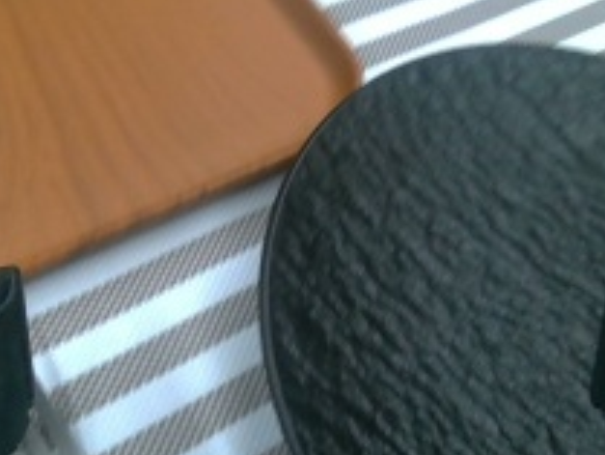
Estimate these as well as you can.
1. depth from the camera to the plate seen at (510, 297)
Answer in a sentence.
The plate seen at (510, 297) has a depth from the camera of 8.0 inches.
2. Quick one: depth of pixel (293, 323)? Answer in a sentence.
The camera's distance to pixel (293, 323) comes out to 6.8 inches.
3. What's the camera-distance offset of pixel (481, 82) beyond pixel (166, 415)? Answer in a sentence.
In this image, pixel (481, 82) is behind pixel (166, 415) by roughly 2.2 inches.
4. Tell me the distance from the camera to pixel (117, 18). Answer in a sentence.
In camera coordinates, pixel (117, 18) has a depth of 9.3 inches.
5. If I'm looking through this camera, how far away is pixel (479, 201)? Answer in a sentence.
Pixel (479, 201) is at a depth of 8.5 inches.
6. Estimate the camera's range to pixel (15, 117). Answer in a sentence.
The z-distance from the camera to pixel (15, 117) is 8.2 inches.
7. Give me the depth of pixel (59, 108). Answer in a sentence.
Looking through the camera, pixel (59, 108) is about 8.3 inches away.
